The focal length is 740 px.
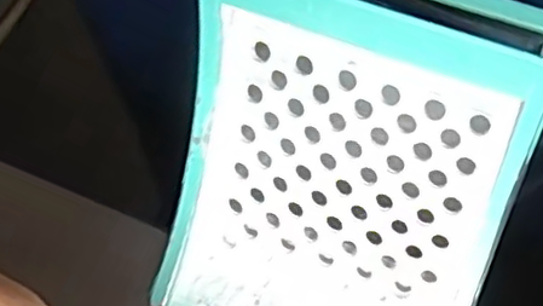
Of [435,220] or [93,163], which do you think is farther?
[93,163]

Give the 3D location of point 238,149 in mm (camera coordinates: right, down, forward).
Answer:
(-7, -1, 175)

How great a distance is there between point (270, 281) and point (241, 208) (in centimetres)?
1.9

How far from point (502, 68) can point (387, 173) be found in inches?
1.50

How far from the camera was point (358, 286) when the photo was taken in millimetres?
178

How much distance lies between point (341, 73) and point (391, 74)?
0.036 ft

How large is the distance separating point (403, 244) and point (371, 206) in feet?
0.04

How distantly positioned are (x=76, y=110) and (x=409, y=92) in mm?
285

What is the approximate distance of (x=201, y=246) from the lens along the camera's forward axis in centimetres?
18.9

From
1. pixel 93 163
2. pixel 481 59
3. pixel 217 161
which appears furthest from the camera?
pixel 93 163

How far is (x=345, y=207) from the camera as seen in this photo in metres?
0.17

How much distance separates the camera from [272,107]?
0.17m

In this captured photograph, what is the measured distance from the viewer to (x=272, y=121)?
0.556 ft

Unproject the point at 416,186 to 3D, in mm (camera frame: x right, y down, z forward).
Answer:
(32, 7, 161)

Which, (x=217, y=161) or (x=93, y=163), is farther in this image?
(x=93, y=163)

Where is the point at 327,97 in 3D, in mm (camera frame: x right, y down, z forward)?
(12, -12, 161)

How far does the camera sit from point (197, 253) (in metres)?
0.19

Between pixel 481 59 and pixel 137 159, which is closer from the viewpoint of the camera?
pixel 481 59

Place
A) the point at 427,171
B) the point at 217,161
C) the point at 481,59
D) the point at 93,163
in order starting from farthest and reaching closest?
the point at 93,163 > the point at 217,161 > the point at 427,171 > the point at 481,59

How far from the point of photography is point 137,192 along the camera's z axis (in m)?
0.43

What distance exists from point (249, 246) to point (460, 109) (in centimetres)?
6.5

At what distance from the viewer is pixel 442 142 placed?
15.5 cm

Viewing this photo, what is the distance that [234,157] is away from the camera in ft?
0.58
